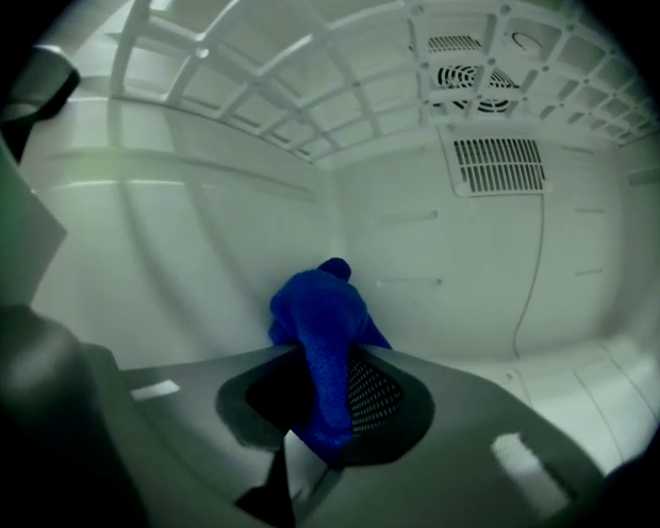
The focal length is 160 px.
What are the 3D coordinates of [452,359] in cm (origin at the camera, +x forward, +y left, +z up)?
(12.7, -12.6, -9.7)

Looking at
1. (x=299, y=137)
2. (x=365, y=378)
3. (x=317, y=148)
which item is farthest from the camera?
(x=317, y=148)

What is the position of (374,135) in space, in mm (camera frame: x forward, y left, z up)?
(106, -35, 102)

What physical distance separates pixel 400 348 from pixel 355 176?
185 mm

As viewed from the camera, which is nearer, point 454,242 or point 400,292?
point 454,242

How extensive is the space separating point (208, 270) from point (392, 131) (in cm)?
15.4

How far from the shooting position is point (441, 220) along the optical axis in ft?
0.40

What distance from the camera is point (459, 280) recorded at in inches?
4.75

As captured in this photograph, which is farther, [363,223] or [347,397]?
[363,223]

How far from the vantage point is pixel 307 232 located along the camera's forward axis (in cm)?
13.3

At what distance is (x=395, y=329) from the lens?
0.508 feet

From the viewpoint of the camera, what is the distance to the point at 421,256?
0.13 m

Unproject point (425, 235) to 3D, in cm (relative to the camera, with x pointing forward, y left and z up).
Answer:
(12.9, -8.4, 2.5)

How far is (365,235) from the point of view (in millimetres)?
154

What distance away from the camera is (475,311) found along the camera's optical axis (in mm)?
116

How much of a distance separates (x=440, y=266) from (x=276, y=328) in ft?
0.47

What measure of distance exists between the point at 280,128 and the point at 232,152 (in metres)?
0.04

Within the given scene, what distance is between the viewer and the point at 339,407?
0.263ft

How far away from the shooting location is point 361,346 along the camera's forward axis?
0.09 metres

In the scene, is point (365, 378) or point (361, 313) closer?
point (365, 378)

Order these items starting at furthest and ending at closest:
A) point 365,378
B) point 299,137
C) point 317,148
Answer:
point 317,148, point 299,137, point 365,378

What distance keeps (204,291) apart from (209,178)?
55 millimetres

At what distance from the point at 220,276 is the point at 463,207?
18.0cm
